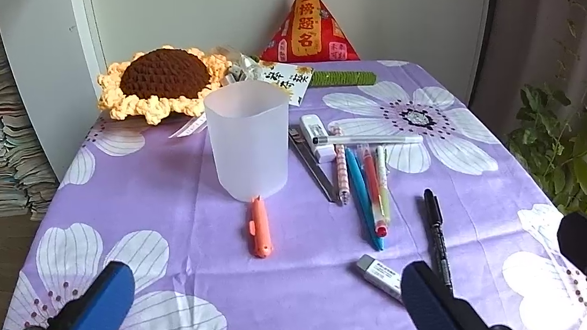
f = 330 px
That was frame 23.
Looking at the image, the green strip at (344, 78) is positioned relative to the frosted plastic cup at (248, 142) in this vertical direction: up.
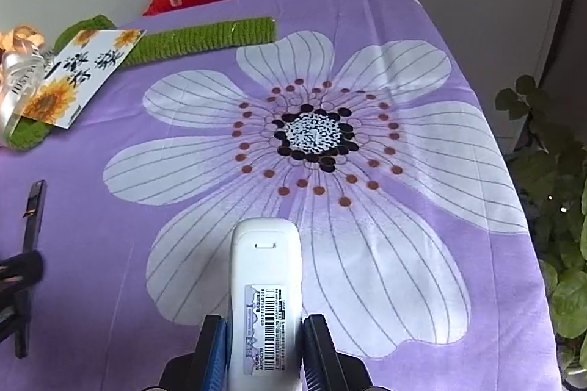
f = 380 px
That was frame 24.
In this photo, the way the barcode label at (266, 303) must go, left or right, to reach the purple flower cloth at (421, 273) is right.
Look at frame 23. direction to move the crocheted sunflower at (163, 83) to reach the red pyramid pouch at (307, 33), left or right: right
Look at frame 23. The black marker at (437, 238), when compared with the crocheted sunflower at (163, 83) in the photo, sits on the right.
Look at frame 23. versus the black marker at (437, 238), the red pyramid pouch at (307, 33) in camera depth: farther
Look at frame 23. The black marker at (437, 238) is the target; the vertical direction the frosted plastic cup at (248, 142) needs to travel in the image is down.
